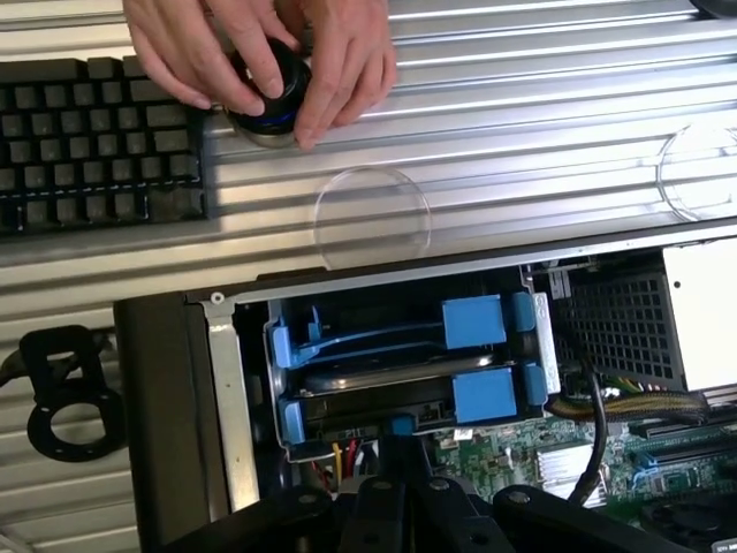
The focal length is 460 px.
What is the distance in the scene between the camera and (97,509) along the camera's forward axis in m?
0.33

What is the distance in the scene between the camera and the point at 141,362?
172 millimetres

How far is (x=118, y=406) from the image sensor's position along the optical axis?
0.32 meters

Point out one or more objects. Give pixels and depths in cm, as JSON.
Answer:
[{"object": "ribbed table", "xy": [519, 138], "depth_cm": 37.7}, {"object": "keyboard", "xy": [99, 143], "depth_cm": 31.4}, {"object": "round black knob", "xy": [285, 101], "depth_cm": 31.2}, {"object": "disk", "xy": [386, 372], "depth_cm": 20.0}]

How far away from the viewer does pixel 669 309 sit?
0.640 feet

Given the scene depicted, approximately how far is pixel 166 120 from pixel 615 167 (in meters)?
0.36

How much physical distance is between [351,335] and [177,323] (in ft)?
0.26

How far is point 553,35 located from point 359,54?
0.647 feet

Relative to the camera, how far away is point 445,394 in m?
0.20

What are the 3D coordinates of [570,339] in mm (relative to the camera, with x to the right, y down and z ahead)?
(122, 35, 272)

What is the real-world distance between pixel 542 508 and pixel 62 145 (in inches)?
14.22

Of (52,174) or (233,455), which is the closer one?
(233,455)

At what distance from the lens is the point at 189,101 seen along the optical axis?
0.984 feet

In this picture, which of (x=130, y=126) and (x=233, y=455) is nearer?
(x=233, y=455)

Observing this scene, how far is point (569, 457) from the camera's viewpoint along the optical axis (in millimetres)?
327

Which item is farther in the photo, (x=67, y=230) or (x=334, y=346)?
(x=67, y=230)

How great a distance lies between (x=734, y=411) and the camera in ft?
1.12

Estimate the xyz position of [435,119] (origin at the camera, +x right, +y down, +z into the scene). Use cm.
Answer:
(5.6, -13.4, 37.2)
